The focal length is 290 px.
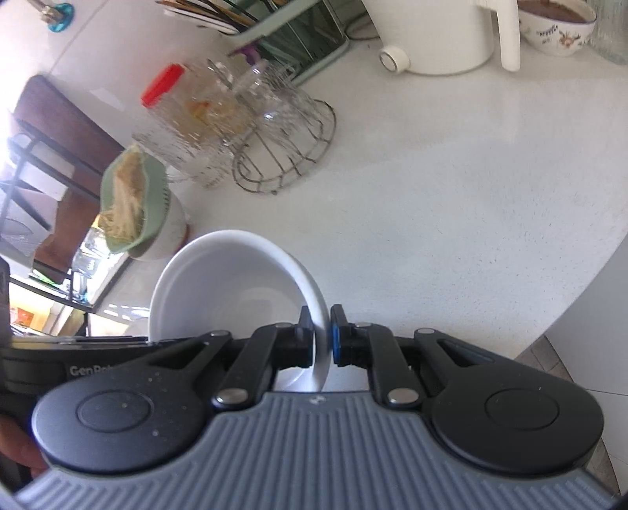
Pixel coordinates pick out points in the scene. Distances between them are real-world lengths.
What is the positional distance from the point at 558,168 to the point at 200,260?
31.6cm

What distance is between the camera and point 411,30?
26.0 cm

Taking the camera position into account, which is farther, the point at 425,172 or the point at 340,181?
the point at 340,181

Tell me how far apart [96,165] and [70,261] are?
0.845 ft

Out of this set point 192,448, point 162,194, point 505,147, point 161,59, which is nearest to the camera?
point 192,448

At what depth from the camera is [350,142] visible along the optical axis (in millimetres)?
335

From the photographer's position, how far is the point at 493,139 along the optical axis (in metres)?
0.249

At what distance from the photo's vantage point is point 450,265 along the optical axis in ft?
0.752

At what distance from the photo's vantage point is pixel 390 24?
270 millimetres

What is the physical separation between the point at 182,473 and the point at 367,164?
31.4cm

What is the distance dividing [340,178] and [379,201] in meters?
0.060

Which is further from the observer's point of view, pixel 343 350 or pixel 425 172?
pixel 425 172

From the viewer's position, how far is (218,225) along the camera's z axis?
38.8cm

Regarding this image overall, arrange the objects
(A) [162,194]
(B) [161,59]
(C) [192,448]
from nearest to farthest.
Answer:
(C) [192,448], (A) [162,194], (B) [161,59]

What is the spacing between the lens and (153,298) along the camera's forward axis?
0.492 ft

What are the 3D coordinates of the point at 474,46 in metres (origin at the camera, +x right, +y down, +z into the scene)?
(0.193, -0.243, 0.259)

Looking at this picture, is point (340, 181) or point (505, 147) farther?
point (340, 181)

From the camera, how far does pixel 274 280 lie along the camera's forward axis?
0.546ft

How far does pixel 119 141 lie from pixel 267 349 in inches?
22.25

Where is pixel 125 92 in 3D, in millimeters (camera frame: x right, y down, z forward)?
(-353, -274, 389)

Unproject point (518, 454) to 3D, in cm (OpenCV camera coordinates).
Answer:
(3.6, 3.8, 3.2)

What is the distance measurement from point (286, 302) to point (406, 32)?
1.069 ft

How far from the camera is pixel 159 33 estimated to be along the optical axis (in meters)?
0.344
